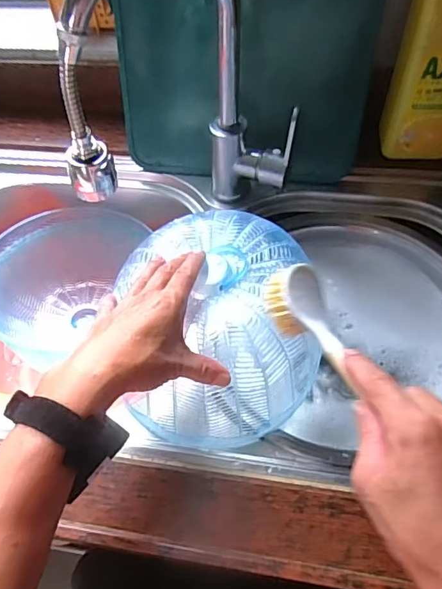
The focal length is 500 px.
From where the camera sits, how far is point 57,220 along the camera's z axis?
747mm

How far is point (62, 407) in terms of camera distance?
0.318 m

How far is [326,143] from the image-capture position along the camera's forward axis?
642 mm

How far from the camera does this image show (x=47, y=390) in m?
0.332

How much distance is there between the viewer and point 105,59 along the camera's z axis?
742mm

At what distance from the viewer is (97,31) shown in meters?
0.720

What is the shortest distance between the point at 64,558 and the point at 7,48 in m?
0.783

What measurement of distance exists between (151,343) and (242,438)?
0.175m

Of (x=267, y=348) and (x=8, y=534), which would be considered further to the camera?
(x=267, y=348)

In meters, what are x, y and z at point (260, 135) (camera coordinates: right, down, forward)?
(0.048, -0.197, 0.637)

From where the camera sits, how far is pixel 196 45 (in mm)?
603

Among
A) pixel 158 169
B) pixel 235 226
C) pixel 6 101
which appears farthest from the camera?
pixel 6 101

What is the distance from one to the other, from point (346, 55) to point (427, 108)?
0.118 m

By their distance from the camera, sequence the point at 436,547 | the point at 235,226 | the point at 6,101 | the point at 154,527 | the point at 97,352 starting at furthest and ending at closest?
the point at 6,101
the point at 235,226
the point at 154,527
the point at 97,352
the point at 436,547

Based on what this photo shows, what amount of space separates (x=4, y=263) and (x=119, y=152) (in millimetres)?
231

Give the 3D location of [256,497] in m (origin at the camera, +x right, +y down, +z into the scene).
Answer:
(0.031, 0.181, 0.441)

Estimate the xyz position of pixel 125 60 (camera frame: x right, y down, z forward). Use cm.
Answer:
(-11.7, -28.5, 62.1)

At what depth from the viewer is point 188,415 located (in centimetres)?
50.9

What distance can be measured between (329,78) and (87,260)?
43.3cm

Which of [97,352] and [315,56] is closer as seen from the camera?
[97,352]

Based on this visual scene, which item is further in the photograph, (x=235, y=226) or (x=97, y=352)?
(x=235, y=226)

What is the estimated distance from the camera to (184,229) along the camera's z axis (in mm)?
530

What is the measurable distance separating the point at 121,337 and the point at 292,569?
0.236m
